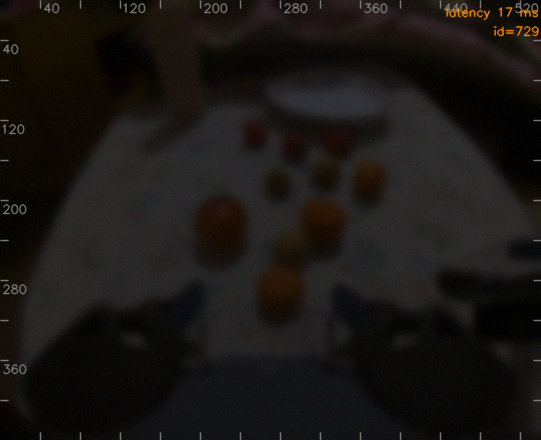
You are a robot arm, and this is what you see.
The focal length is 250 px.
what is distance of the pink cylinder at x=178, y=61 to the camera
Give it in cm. 26.3 cm
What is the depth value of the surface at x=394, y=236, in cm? 19.9 cm
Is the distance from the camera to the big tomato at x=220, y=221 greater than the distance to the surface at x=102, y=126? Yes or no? no
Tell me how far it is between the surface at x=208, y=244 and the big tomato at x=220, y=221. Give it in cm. 2.3 cm
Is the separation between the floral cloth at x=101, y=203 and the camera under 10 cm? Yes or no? no
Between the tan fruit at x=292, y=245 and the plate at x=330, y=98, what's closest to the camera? the tan fruit
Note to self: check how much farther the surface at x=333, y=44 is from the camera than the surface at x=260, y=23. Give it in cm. 6.1 cm
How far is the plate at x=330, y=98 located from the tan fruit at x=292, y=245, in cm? 27.8 cm
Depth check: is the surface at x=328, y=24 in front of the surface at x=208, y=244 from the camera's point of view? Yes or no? no
